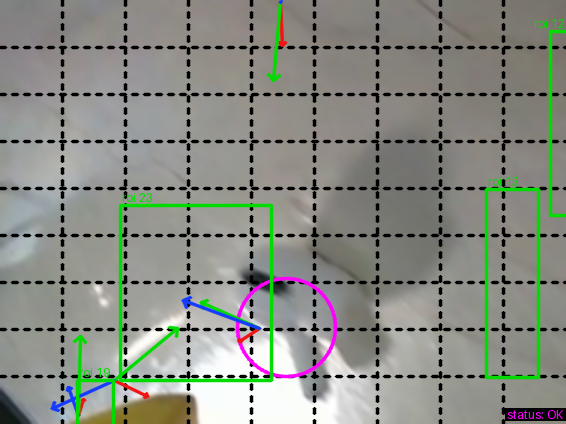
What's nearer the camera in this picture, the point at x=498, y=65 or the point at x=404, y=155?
the point at x=498, y=65
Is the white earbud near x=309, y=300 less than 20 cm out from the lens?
yes
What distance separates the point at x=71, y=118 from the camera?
about 21.4 cm
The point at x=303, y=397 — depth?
about 18.1 cm
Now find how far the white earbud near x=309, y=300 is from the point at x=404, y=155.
about 3.3 cm
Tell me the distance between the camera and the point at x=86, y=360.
about 27.3 cm
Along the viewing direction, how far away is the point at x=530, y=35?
about 10.2 cm
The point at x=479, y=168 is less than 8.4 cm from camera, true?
no
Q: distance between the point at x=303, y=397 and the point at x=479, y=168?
about 8.1 cm
